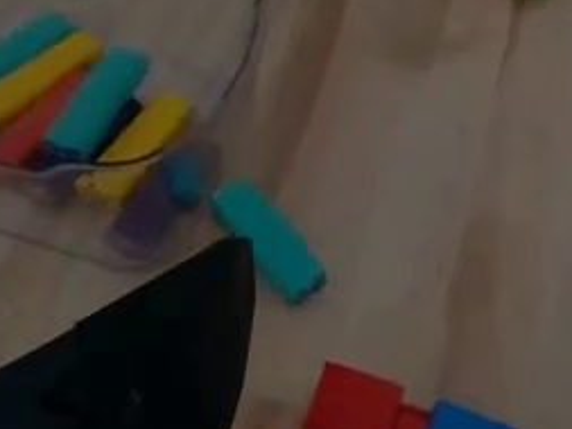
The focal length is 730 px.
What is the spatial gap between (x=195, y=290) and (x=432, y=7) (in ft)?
1.548

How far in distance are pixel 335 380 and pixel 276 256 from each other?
0.263 ft

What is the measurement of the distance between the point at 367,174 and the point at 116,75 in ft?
0.506

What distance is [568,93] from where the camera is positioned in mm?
474

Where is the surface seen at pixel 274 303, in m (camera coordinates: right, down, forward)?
(-0.004, 0.045, 0.386)

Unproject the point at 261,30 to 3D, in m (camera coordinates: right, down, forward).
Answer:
(-0.016, -0.126, 0.497)

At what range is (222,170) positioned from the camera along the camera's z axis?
1.419 feet

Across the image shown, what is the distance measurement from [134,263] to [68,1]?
0.213 meters

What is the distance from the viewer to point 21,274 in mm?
394

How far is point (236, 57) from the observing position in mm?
483

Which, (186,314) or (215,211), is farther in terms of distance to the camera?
(215,211)

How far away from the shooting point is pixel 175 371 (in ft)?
0.260

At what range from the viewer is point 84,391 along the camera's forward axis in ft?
0.219

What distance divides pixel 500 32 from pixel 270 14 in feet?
0.544

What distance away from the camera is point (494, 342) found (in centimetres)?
37.6

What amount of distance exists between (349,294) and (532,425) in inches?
4.41

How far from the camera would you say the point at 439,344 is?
0.375 metres

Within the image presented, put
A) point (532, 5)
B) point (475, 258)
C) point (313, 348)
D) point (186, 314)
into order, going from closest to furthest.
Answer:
1. point (186, 314)
2. point (313, 348)
3. point (475, 258)
4. point (532, 5)

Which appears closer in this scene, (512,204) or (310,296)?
(310,296)

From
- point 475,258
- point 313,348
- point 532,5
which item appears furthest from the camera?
point 532,5

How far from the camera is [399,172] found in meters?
0.434

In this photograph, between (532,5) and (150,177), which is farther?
(532,5)

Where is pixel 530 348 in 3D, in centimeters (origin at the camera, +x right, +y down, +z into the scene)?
(12.7, 7.0, 37.4)
